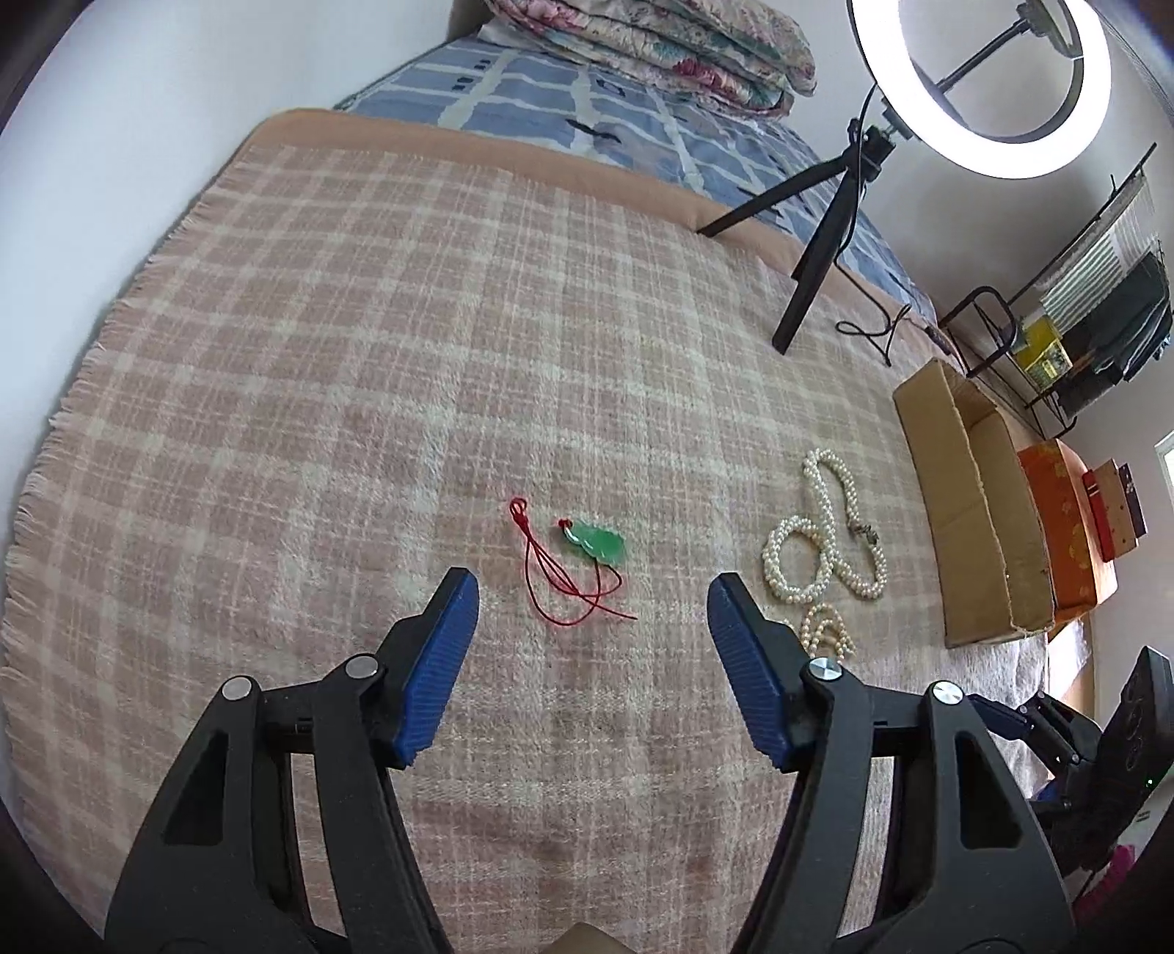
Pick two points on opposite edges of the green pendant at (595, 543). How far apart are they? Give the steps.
Actual size ≈ 2.9 cm
Edges: (563, 532), (625, 553)
Size in pixels = √((625 − 563)² + (553 − 532)²) = 65 px
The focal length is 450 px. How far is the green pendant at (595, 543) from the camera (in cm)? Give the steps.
Depth = focal length × actual size / size in pixels = 450 × 2.9 / 65 = 20.1 cm
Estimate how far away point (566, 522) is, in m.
0.194
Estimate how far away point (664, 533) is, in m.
0.211
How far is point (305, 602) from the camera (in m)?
0.141
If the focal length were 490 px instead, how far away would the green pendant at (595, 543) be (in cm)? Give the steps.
Depth = focal length × actual size / size in pixels = 490 × 2.9 / 65 = 21.9 cm
